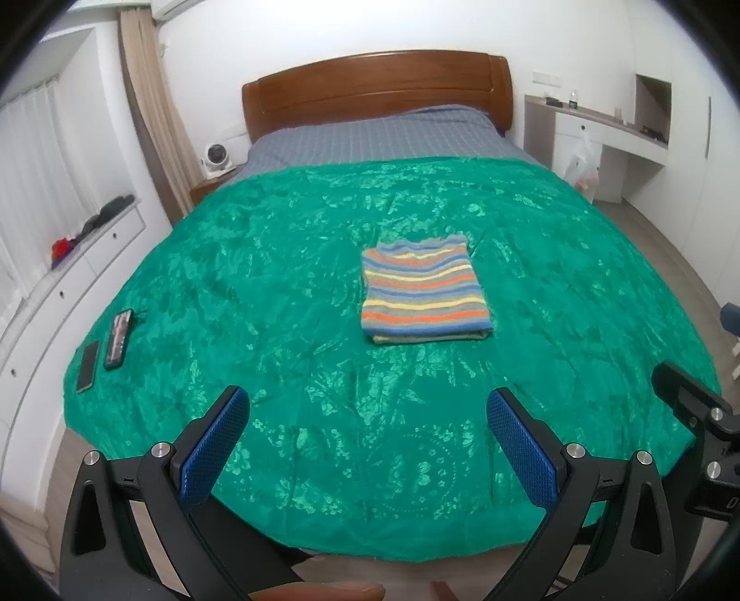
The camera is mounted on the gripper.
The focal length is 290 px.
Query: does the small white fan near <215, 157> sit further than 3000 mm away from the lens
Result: no
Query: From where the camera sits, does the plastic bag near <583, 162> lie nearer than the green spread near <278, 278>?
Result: no
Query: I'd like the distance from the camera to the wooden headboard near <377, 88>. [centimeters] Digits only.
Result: 144.1
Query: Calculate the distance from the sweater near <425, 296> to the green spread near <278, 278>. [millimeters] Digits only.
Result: 293
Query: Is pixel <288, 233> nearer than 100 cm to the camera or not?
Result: yes
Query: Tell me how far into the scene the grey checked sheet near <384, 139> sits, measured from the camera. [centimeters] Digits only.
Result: 129.6
